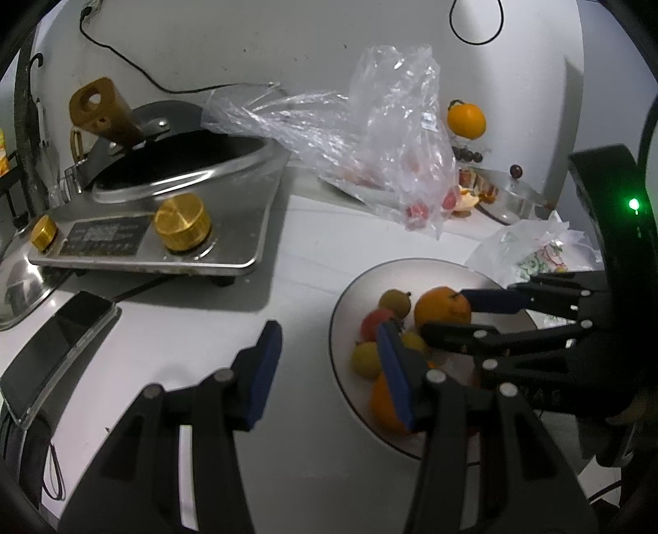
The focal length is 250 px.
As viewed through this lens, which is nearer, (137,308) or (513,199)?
(137,308)

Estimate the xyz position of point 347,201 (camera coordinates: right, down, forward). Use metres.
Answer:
(0.032, -0.099, 0.383)

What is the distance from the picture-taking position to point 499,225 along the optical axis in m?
0.377

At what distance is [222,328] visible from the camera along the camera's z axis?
18.6 centimetres

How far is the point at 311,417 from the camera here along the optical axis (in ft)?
0.452

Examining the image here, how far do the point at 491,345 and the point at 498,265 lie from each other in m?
0.184

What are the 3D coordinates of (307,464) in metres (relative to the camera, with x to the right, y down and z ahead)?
(-0.011, 0.116, 0.112)

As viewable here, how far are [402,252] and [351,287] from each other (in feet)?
0.409

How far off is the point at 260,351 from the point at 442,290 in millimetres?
133

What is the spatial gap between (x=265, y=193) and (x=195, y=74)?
49.4 centimetres

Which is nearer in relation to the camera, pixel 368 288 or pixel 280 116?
pixel 368 288

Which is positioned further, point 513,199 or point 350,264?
point 513,199

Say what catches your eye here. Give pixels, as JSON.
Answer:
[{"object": "phone", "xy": [52, 346]}]

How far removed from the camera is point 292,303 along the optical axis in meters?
0.215

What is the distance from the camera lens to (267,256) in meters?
0.264

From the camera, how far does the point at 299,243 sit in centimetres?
28.6

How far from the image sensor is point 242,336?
7.20 inches

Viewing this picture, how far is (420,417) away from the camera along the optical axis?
6.2cm
